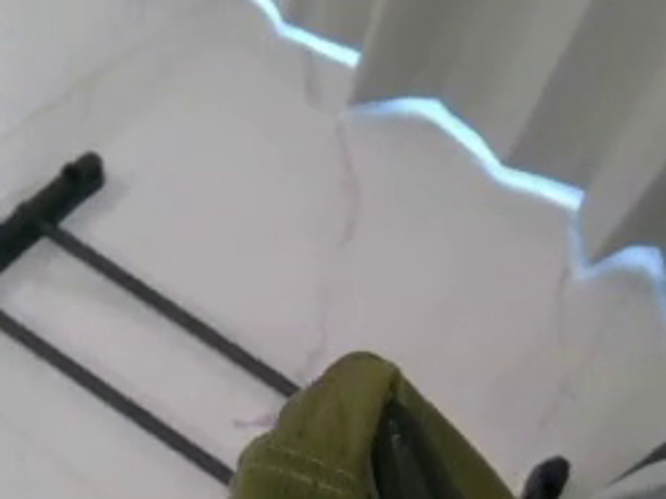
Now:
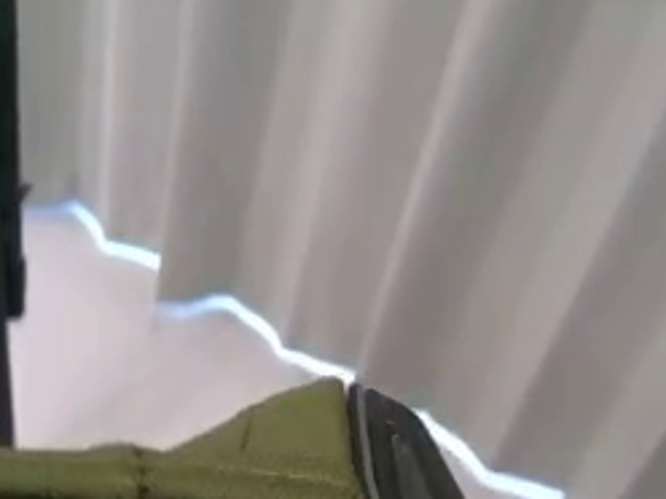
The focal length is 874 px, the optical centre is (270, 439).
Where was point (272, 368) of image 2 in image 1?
[270, 54]
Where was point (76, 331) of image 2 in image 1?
[50, 6]
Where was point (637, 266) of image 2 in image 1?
out of view
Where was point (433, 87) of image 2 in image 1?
out of view
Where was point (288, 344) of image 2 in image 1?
[288, 26]
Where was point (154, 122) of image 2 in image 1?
out of view
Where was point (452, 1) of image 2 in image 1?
out of view
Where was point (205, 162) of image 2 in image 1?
out of view
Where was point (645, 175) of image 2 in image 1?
out of view
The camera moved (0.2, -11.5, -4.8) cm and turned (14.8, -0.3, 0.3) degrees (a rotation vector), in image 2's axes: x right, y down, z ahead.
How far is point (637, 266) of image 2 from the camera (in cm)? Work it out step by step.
Same point in image 1: out of view, so can't triangulate
Estimated depth ~ 112.4 cm
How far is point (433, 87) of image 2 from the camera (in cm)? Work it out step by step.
Same point in image 1: out of view, so can't triangulate
Estimated depth ~ 116.8 cm
